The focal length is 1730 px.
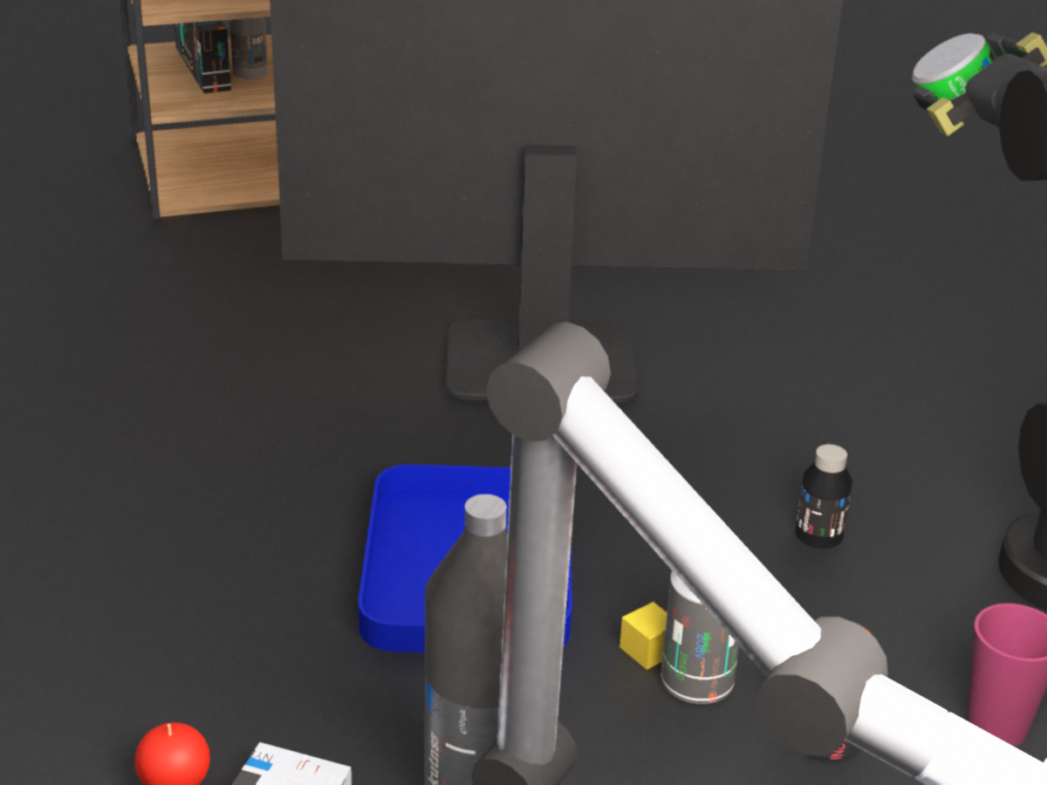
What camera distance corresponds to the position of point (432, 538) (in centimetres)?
172.4

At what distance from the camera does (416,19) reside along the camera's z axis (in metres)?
1.788

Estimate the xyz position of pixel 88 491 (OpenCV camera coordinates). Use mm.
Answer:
(-448, 102, 1778)

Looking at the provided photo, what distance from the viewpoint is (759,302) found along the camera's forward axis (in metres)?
2.159

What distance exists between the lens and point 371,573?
1.674 meters

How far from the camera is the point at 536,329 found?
77.10 inches

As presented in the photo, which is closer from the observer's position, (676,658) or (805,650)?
(805,650)

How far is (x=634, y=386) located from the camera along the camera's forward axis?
1.963 metres

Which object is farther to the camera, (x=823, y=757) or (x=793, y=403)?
(x=793, y=403)

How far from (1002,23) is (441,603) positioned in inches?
84.18

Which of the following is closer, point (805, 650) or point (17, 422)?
point (805, 650)

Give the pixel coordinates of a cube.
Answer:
(645, 635)

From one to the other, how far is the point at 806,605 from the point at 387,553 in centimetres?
41.0

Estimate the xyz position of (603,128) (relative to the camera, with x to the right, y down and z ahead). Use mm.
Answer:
(86, -283, 1856)

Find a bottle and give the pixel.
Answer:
(824, 499)

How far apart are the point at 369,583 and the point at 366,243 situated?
43.9 cm

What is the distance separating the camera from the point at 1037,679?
1.453 metres

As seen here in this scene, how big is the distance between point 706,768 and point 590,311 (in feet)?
2.564

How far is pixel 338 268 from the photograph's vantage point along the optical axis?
7.217ft
